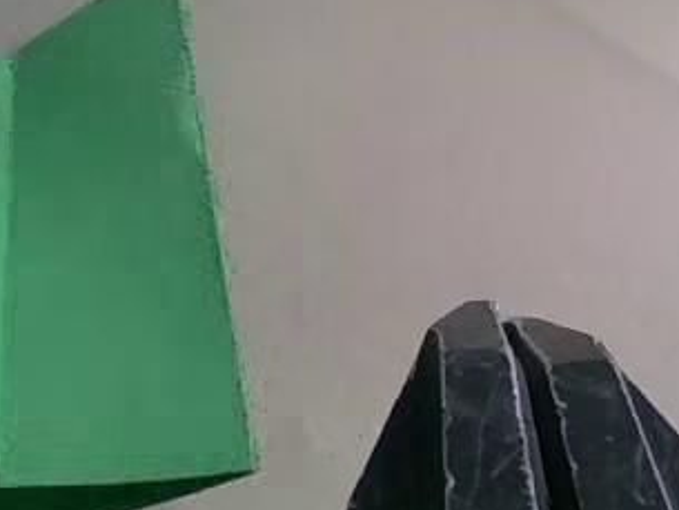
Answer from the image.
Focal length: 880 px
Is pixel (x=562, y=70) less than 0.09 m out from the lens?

no

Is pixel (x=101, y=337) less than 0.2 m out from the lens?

yes

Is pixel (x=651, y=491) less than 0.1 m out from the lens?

yes

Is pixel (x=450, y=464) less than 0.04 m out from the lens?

no

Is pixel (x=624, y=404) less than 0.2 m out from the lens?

yes

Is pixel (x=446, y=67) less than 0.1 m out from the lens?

no

